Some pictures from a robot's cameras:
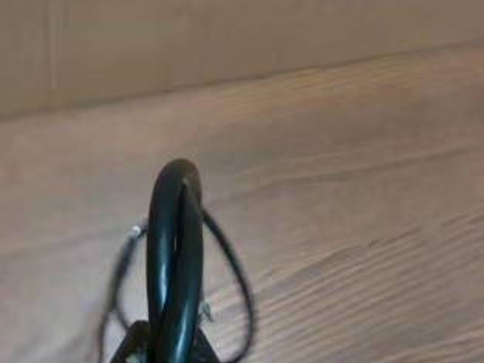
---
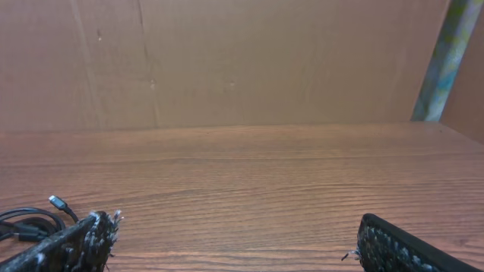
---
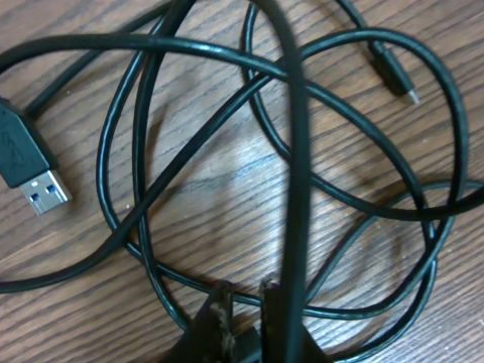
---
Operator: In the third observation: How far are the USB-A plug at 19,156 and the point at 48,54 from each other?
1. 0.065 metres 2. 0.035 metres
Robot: 1
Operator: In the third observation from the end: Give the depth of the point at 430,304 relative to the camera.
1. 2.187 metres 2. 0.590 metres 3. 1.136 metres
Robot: 2
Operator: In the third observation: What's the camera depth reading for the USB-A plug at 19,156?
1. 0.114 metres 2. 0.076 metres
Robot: 1
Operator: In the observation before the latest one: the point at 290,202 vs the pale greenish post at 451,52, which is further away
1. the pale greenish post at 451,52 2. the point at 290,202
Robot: 1
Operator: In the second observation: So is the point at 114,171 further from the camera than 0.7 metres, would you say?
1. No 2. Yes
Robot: 1
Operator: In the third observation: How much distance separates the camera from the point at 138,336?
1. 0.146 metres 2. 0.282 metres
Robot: 1
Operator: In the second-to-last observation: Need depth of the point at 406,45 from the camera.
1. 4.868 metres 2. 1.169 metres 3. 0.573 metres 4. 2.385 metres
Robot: 3
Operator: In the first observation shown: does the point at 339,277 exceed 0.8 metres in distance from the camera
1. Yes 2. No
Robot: 2
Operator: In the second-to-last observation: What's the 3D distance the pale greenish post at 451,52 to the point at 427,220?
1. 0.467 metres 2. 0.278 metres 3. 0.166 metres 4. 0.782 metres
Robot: 1
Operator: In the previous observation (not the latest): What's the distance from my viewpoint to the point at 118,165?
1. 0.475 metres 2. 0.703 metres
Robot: 1
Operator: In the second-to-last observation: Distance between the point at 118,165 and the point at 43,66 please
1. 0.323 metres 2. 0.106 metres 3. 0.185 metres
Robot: 1
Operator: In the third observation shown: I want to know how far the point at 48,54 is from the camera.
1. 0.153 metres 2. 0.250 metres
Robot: 1
